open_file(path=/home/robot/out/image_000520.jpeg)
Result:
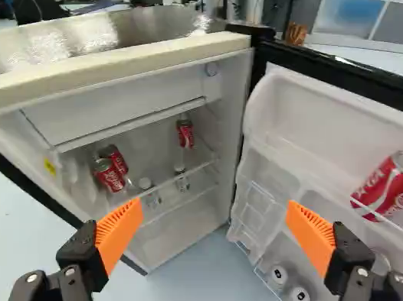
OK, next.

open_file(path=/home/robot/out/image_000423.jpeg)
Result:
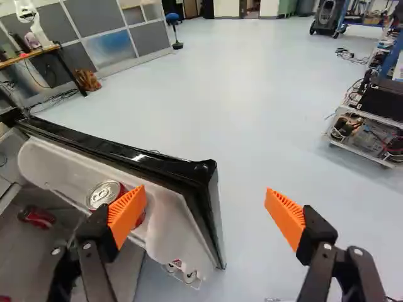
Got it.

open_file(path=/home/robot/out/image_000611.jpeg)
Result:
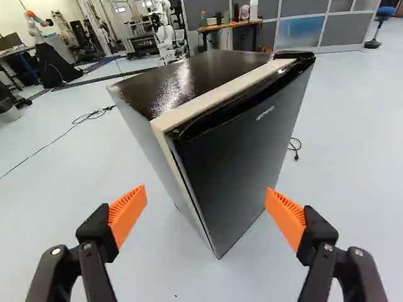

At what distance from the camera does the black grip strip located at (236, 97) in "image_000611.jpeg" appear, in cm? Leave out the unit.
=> 31
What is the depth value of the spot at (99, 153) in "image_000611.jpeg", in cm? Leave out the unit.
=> 156
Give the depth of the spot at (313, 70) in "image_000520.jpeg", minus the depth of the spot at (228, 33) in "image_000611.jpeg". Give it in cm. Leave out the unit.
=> -258
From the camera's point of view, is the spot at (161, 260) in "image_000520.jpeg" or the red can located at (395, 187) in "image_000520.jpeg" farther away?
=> spot at (161, 260) in "image_000520.jpeg"
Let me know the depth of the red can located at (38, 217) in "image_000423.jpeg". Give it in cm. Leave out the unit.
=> 50
